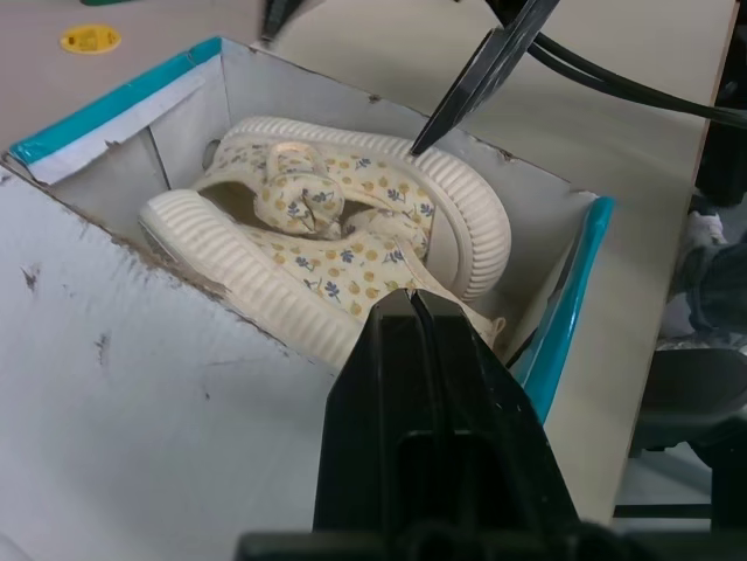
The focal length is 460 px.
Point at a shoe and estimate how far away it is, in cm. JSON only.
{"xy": [312, 175], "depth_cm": 19.2}
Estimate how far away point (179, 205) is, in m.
0.17
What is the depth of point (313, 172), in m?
0.20
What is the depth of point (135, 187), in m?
0.22
